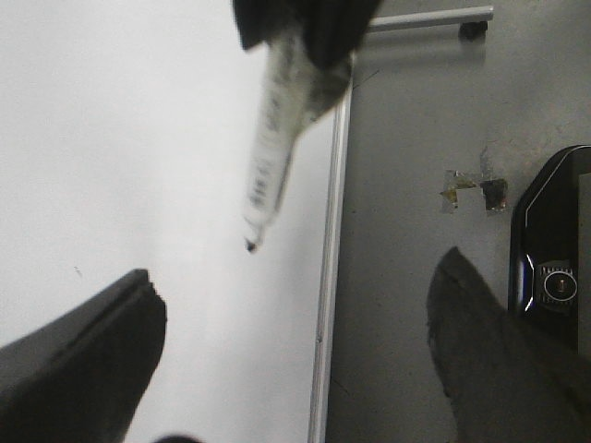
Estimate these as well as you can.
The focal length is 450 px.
| measured depth of the point at (x=564, y=28) | 104.1 cm |
| closest to lens, the point at (x=549, y=203) or the point at (x=383, y=37) | the point at (x=549, y=203) |
| the point at (x=509, y=23) depth estimate | 108.9 cm |
| the point at (x=491, y=401) range from camera | 7.9 cm |
| camera-to-point at (x=193, y=319) distance | 31.9 cm |
| depth of the point at (x=390, y=420) | 100.8 cm |
